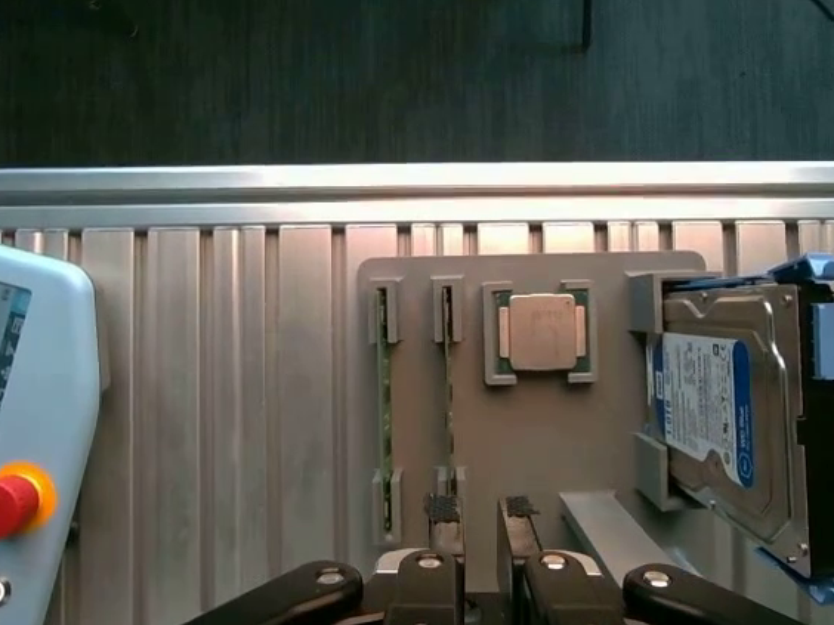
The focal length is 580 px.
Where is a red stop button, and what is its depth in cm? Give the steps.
Position in the image: (8, 497)
Opposite edges: (10, 476), (10, 535)
Size in pixels = 535 − 476 = 59 px
Physical size ≈ 2.8 cm
Depth = focal length × physical size / size in pixels = 580 × 2.8 / 59 = 27.5 cm
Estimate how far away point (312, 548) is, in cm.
34.3
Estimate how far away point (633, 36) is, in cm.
125.2
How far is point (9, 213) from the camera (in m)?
0.348
